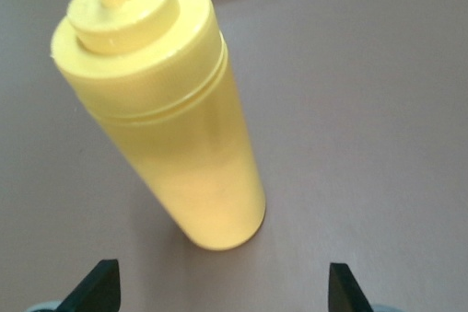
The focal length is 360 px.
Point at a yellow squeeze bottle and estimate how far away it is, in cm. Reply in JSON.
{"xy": [139, 47], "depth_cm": 11.7}
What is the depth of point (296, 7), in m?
0.377
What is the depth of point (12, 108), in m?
0.356
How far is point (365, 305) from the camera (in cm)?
11.5
